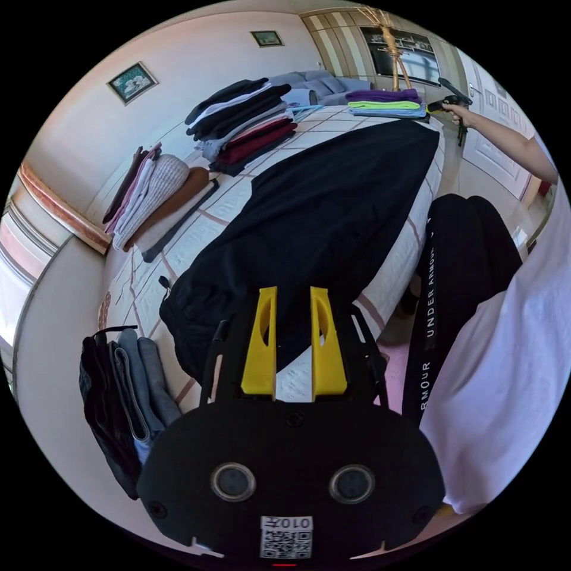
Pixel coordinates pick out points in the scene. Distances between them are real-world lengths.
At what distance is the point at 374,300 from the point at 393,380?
264mm

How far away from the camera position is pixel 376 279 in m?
0.274

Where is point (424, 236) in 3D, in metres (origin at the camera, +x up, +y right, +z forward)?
(0.147, 0.369, 0.342)

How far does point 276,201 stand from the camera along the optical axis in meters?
0.358

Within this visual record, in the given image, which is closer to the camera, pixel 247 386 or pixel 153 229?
pixel 247 386

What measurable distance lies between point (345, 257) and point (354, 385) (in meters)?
0.236

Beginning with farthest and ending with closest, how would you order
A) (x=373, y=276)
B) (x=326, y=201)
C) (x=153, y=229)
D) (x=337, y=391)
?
1. (x=153, y=229)
2. (x=326, y=201)
3. (x=373, y=276)
4. (x=337, y=391)

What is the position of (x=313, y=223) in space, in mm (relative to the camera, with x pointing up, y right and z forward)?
(134, 52, 312)

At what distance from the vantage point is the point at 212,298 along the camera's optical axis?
286 millimetres

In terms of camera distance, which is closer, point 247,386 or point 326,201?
point 247,386

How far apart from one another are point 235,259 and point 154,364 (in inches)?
12.59

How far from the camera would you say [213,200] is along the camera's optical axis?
1.831 ft

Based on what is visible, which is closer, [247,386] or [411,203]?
[247,386]

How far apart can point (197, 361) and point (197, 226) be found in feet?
1.507

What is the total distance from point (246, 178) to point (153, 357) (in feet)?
2.173

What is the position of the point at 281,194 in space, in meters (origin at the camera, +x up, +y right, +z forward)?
(0.236, -0.014, 0.369)

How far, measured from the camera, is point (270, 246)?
31.2cm

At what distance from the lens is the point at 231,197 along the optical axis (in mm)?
512

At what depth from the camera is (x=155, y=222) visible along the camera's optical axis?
471 mm

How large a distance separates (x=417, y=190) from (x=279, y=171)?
1.245 ft

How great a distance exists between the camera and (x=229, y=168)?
1.941 feet

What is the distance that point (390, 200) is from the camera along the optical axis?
287 millimetres

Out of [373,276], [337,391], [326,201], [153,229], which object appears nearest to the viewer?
[337,391]
